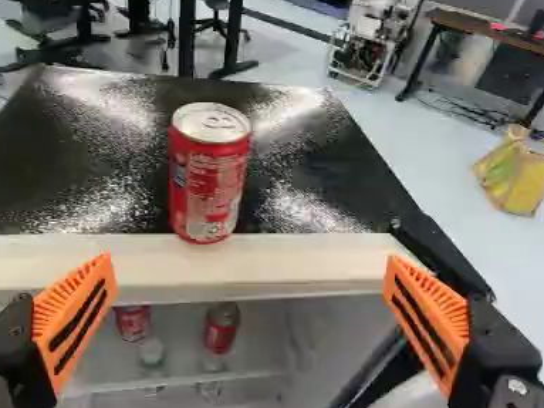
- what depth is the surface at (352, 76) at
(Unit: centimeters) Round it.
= 287
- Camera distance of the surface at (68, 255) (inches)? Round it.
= 10
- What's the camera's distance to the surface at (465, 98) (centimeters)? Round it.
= 318
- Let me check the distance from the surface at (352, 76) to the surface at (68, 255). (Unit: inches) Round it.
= 116
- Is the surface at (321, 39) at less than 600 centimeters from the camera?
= Yes.
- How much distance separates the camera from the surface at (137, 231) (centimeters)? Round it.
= 29
